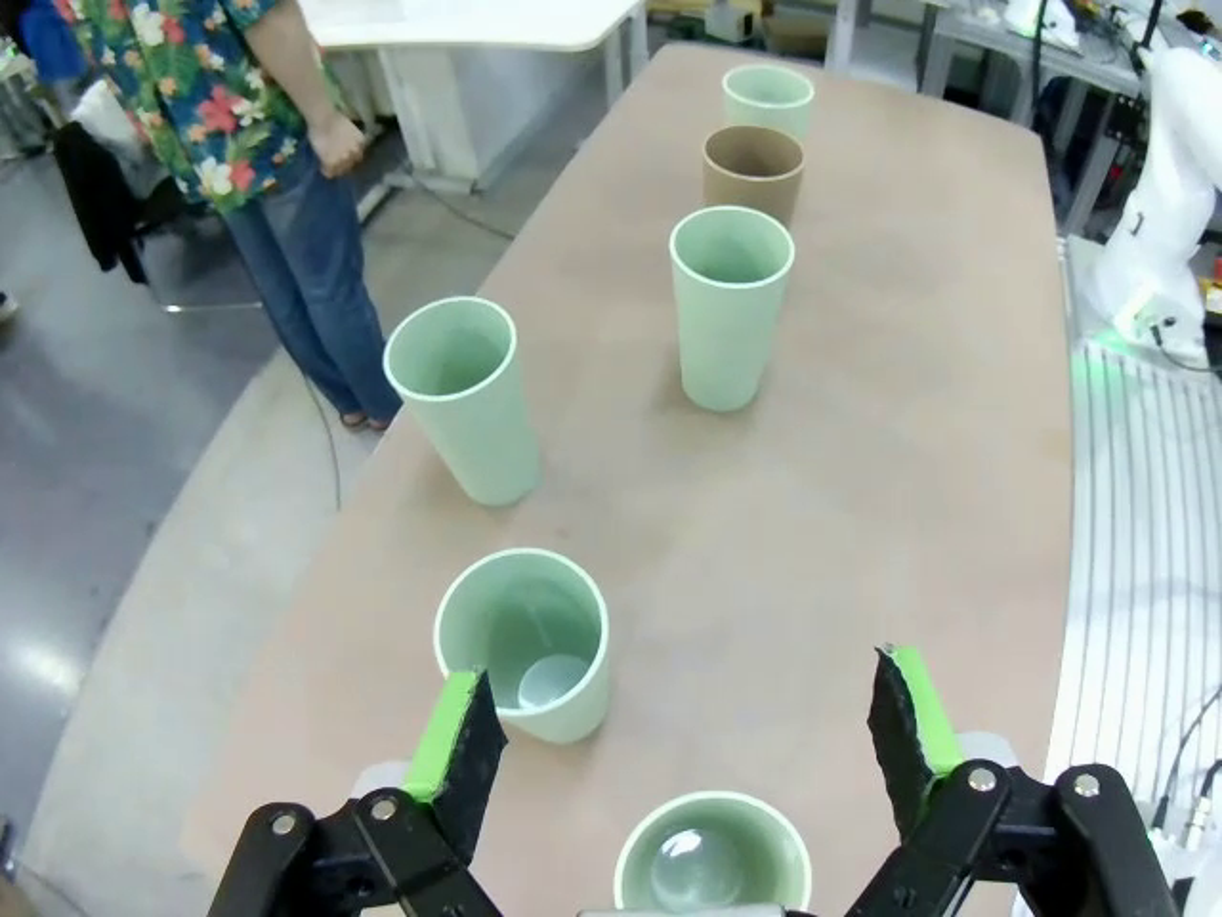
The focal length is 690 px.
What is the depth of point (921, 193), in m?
0.741
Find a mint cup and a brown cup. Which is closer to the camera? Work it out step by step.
Mint cup: pixel (732, 253), depth ≈ 52.3 cm
Brown cup: pixel (736, 157), depth ≈ 57.7 cm
Depths: 52.3 < 57.7
Closer: mint cup
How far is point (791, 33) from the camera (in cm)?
235.1
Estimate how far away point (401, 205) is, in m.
2.206
